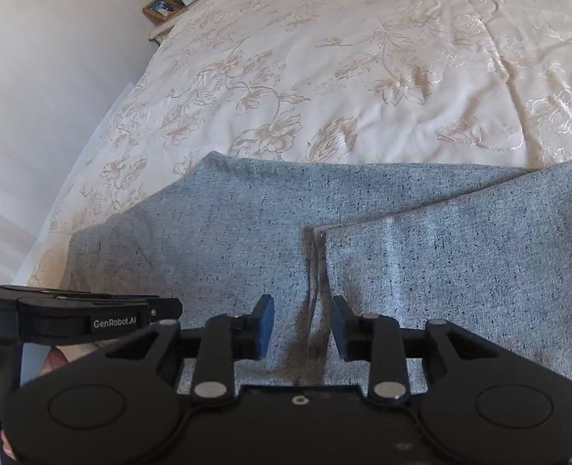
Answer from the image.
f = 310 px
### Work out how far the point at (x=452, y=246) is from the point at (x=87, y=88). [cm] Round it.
About 167 centimeters, straight-line.

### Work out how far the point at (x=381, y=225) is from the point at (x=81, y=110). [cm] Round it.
About 156 centimeters, straight-line.

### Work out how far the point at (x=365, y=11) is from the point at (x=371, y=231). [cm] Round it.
About 43 centimeters, straight-line.

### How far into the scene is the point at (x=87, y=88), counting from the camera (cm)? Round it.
The depth is 117 centimeters.

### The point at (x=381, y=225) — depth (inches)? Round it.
Estimated at 9 inches.

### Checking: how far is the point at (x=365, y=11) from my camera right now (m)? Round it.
Around 0.41 meters.

